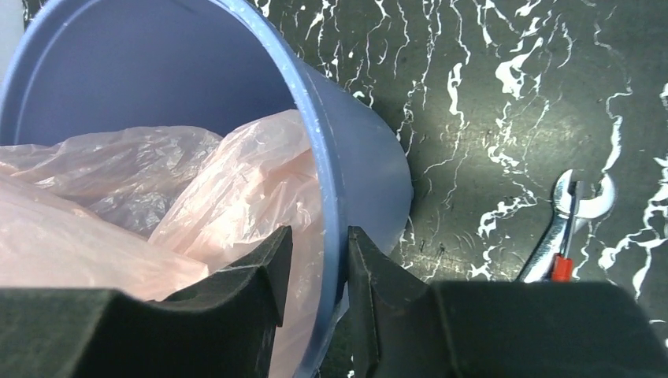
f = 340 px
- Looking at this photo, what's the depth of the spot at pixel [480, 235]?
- 0.359 metres
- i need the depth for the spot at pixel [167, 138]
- 0.221 metres
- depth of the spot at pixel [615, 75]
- 0.303 metres
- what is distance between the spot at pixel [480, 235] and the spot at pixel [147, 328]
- 0.364 metres
